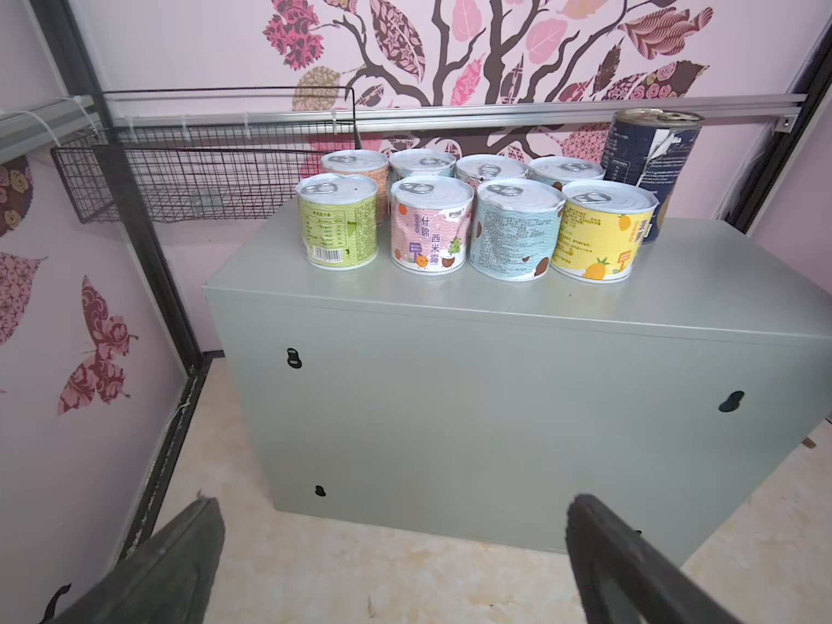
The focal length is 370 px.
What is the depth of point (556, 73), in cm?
61.6
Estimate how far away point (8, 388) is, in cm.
38.7
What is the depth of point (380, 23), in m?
0.542
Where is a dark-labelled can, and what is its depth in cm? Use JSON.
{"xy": [651, 137], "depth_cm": 31.7}
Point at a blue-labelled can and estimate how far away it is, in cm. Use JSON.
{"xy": [517, 205], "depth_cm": 30.0}
